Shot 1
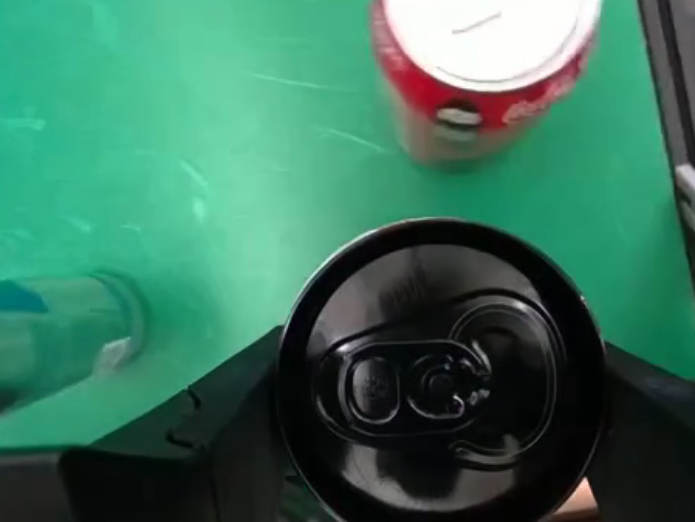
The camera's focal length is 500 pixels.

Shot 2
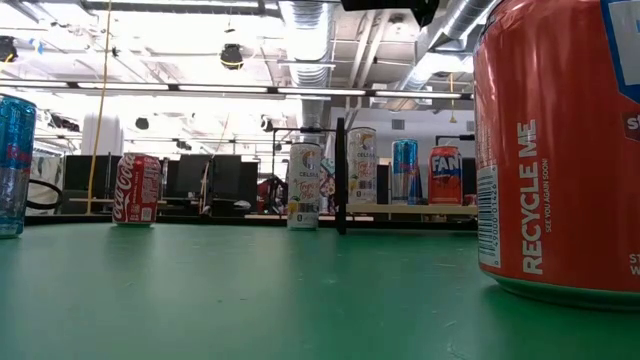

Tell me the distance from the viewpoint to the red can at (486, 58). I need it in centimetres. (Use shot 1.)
13.1

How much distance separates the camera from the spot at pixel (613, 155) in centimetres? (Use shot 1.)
25.2

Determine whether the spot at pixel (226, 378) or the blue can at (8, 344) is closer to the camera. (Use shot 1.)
spot at pixel (226, 378)

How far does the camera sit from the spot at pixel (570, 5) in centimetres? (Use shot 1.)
12.9

